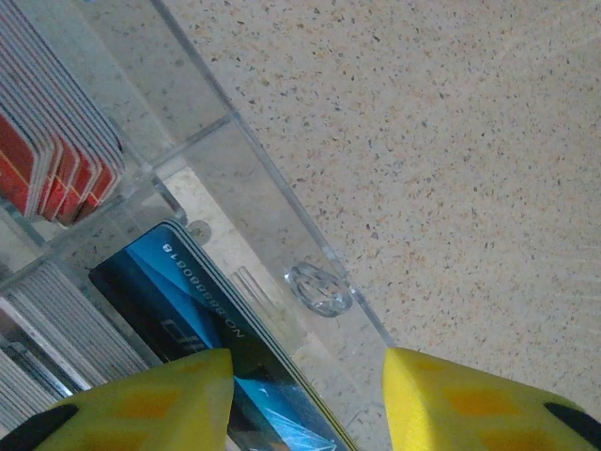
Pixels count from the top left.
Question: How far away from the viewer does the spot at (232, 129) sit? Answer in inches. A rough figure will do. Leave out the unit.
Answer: 7

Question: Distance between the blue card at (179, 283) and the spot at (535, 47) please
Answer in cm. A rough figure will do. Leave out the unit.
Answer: 33

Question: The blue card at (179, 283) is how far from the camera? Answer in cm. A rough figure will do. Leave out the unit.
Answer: 8

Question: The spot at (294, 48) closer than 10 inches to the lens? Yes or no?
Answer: yes

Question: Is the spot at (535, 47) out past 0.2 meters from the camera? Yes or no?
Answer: yes

